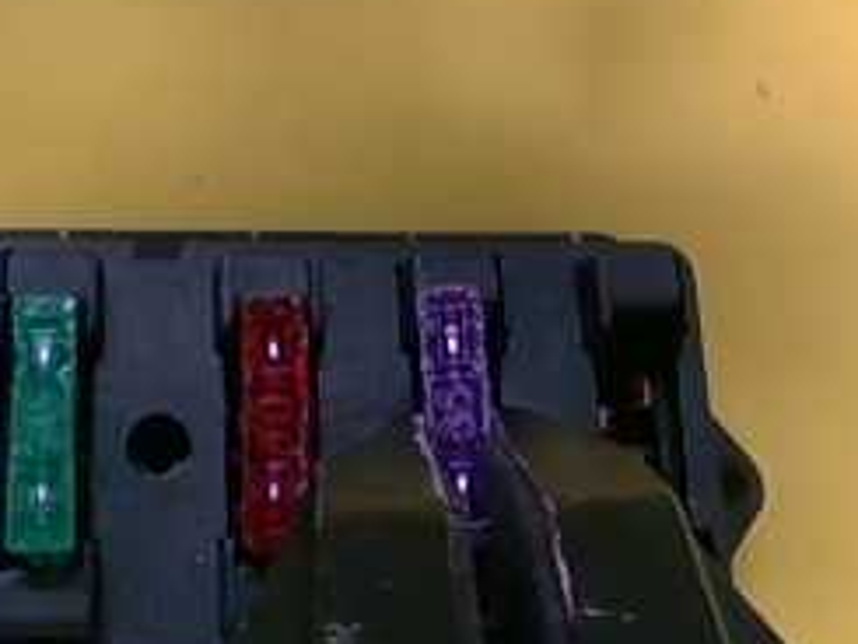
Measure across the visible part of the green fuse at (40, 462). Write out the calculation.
Real size ≈ 2.1 cm
Opposite edges: (39, 565), (43, 299)
Size in the image = √((43 − 39)² + (565 − 299)²) = 266 px
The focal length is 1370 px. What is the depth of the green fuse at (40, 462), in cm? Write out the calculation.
Distance = focal length × real size / size in the image = 1370 × 2.1 / 266 = 10.8 cm
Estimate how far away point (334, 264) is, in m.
0.11
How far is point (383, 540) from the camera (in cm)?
7.5
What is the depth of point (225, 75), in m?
0.15
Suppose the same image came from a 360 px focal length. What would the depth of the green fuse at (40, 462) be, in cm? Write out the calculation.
Distance = focal length × real size / size in the image = 360 × 2.1 / 266 = 2.8 cm
